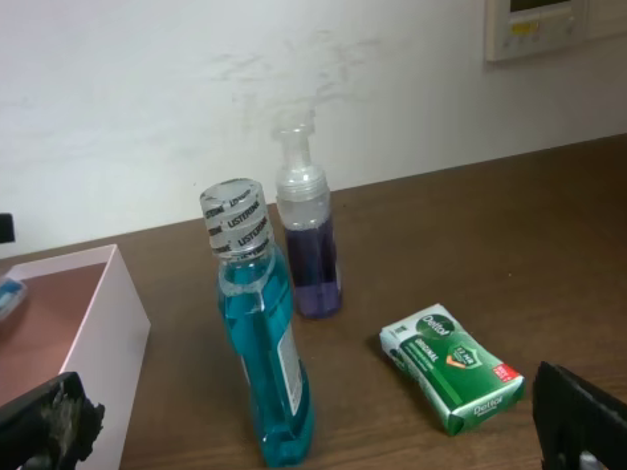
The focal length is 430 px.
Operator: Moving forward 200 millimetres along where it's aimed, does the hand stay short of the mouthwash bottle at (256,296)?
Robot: No.
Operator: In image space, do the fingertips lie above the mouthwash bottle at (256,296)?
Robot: No.
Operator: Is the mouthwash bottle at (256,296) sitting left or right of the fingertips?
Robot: left
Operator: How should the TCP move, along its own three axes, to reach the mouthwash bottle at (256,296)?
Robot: 18 millimetres left, 43 millimetres down, 109 millimetres forward.
